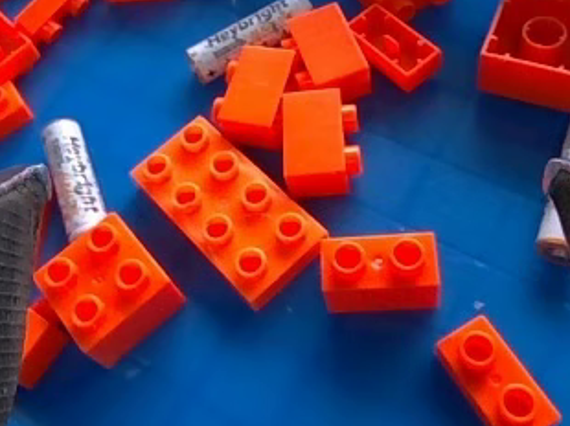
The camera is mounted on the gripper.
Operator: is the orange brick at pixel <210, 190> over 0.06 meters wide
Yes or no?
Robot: no
